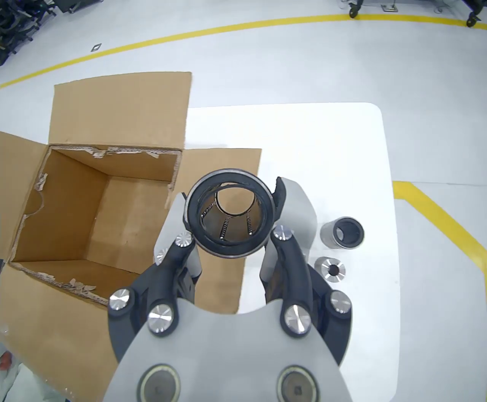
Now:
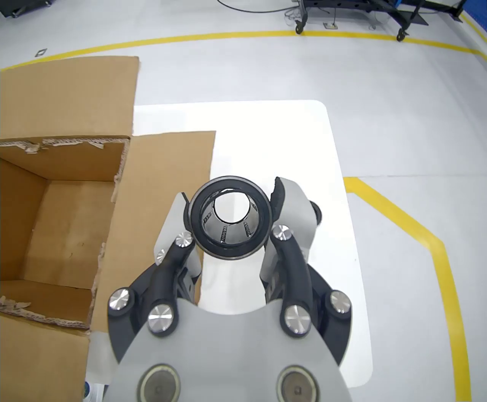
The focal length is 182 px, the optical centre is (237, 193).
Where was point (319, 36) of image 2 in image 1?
[376, 20]
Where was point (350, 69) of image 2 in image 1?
[411, 57]
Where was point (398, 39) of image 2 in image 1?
[468, 24]
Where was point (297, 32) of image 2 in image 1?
[351, 16]
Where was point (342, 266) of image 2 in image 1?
[379, 288]
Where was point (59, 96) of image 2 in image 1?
[121, 108]
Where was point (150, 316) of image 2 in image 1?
on the gripper
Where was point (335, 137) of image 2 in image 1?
[387, 136]
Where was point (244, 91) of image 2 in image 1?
[287, 83]
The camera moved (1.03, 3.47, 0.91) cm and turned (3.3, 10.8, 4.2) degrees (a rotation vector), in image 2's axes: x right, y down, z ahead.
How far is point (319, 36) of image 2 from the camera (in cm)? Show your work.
Same point in image 1: (376, 20)
Lens distortion: too large to triangulate
Depth by eye ≈ 153.1 cm
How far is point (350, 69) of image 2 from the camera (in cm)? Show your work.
Same point in image 1: (411, 57)
Lens distortion: too large to triangulate
Depth by eye ≈ 136.4 cm
